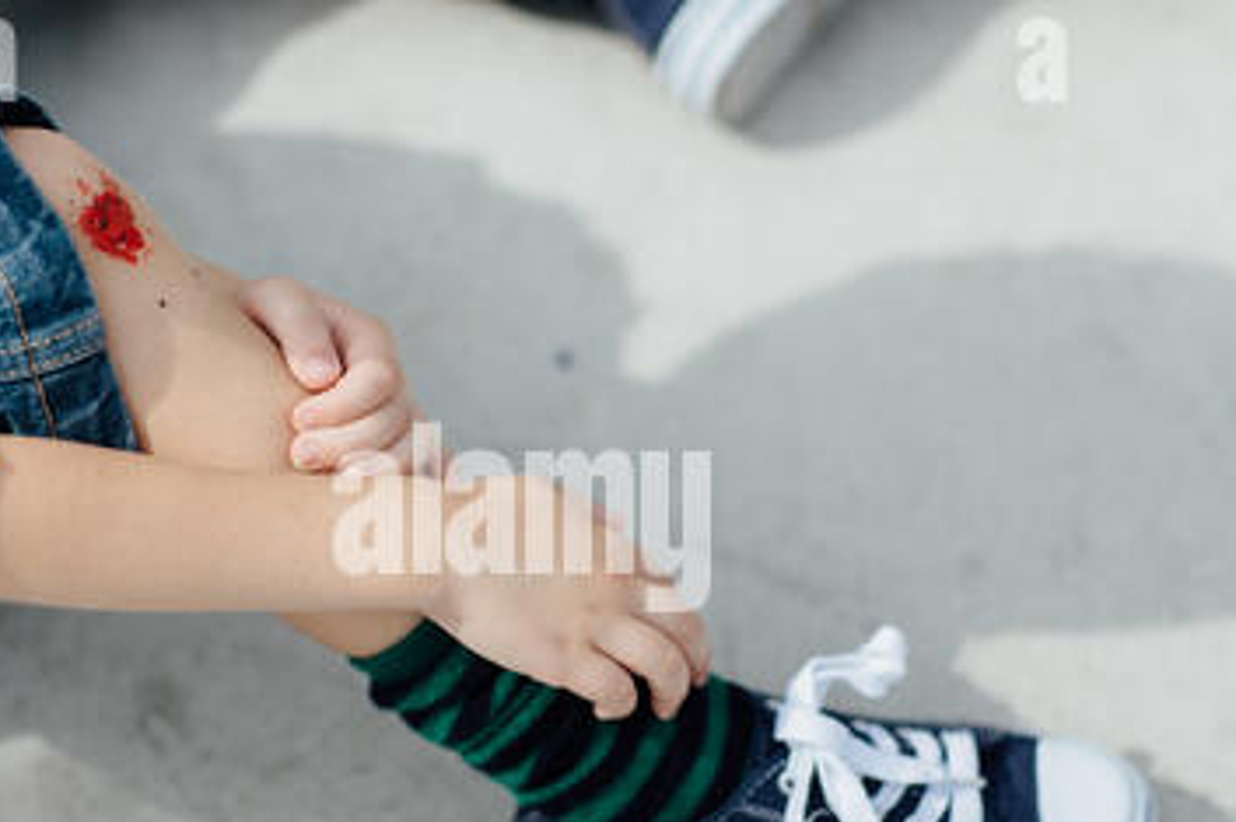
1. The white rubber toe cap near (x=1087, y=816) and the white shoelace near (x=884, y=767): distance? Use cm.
6 cm
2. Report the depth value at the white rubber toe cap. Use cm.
76 cm
